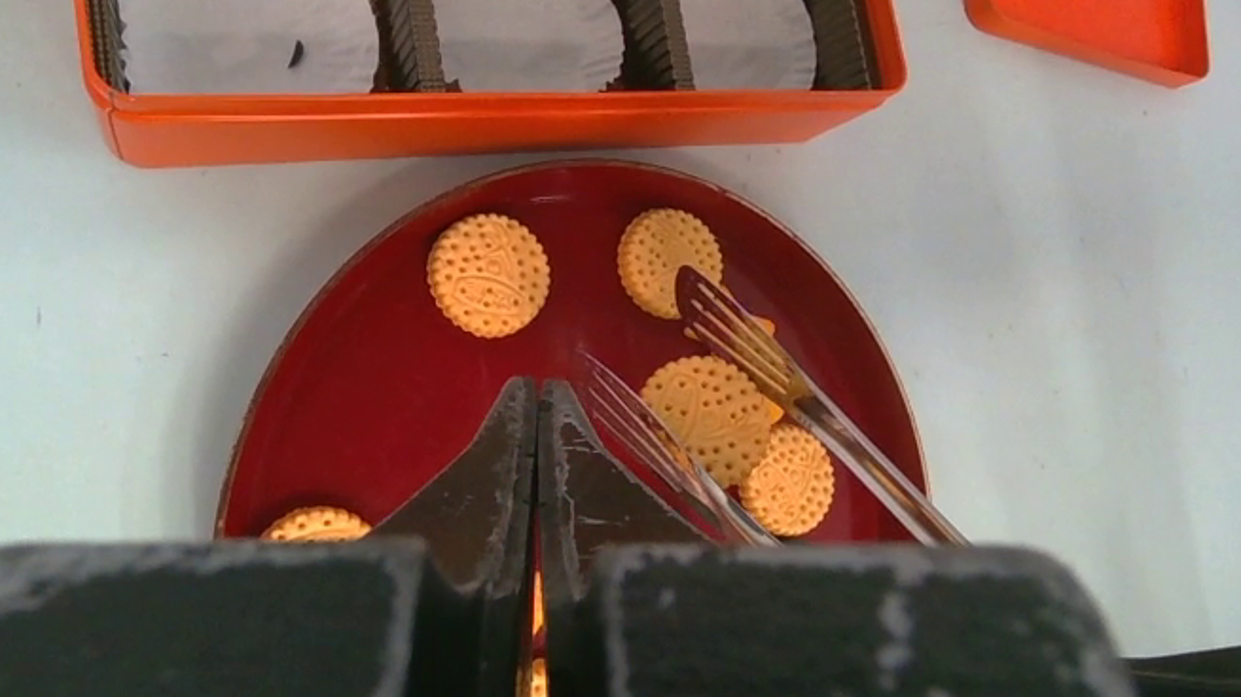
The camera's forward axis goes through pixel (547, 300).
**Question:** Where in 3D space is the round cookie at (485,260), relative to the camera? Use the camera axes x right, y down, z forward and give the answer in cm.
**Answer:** (-2.4, -1.6, 31.5)

